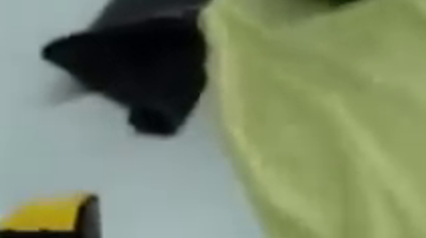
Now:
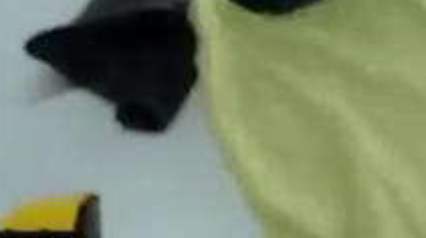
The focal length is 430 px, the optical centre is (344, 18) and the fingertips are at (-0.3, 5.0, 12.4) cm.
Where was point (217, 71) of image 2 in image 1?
[226, 77]
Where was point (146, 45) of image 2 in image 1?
[158, 52]
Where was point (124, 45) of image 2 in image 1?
[136, 52]
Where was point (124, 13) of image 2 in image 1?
[136, 21]
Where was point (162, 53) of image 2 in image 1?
[173, 60]
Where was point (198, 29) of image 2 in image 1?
[208, 36]
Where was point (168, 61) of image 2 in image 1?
[179, 68]
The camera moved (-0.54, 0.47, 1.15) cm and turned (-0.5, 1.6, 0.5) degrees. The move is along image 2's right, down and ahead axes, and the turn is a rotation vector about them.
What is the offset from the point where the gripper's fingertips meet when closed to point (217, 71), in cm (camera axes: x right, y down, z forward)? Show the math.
In image 1: (226, 77)
Lens distortion: small
Without the rotation = (226, 77) rotated by (0.5, -1.6, -0.5) degrees = (214, 75)
Disparity in y = 75 - 71 = 4 px, too small to triangulate
Depth by eye ~ 25.9 cm
Right of the camera ~ -7.9 cm
Down from the camera ~ 3.3 cm
From the fingertips = (right, down, depth) - fingertips = (-7.9, 3.3, 25.9) - (-0.3, 5.0, 12.4) = (-7.6, -1.7, 13.5) cm
Would closing now pinch that exact spot? no
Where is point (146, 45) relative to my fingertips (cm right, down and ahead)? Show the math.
In image 1: (158, 52)
Lens distortion: too large to triangulate
Depth by eye ~ 26.8 cm
Right of the camera ~ -13.4 cm
Down from the camera ~ 1.9 cm
From the fingertips = (right, down, depth) - fingertips = (-13.4, 1.9, 26.8) - (-0.3, 5.0, 12.4) = (-13.1, -3.1, 14.4) cm
Would closing now pinch that exact spot? no
